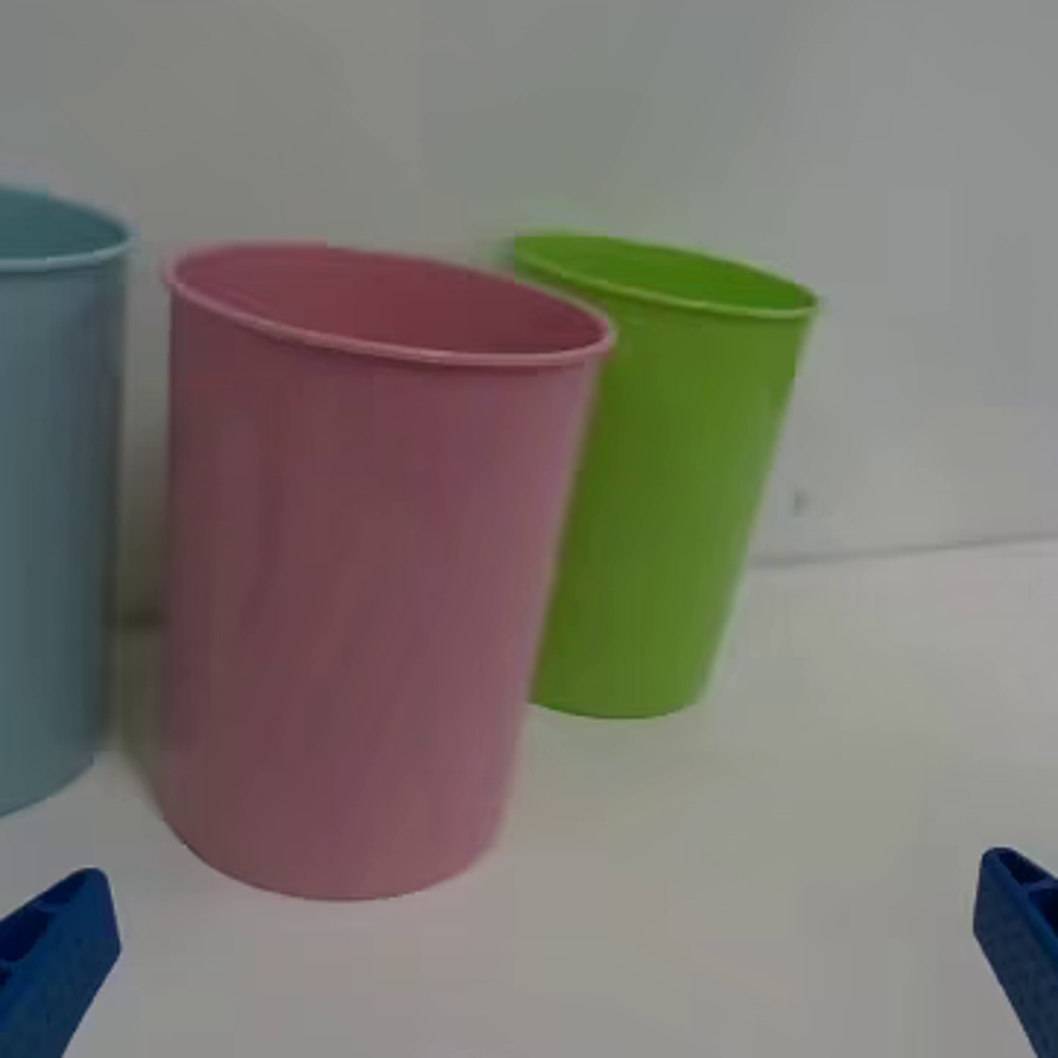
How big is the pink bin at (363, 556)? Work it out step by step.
Physical size ≈ 26.8 cm
Opposite edges: (275, 893), (402, 257)
Size in the image = √((402 - 275)² + (893 - 257)²) = 649 px
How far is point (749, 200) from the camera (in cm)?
68.2
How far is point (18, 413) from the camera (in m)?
0.392
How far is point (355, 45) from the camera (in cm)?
53.7
